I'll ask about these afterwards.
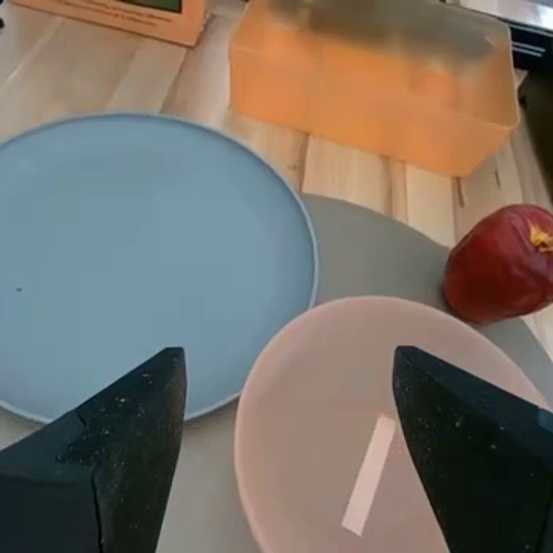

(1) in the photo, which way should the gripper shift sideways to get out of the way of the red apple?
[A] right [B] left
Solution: [B]
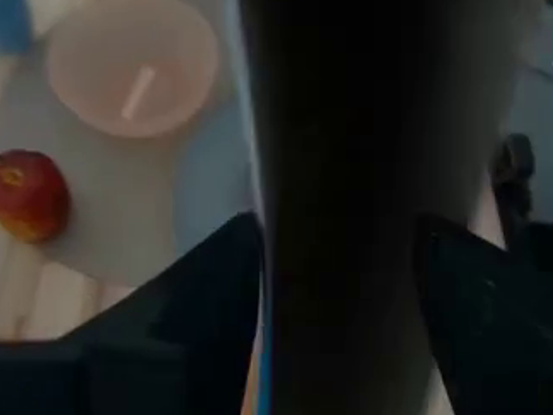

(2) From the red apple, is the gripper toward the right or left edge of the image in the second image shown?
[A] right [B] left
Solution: [A]
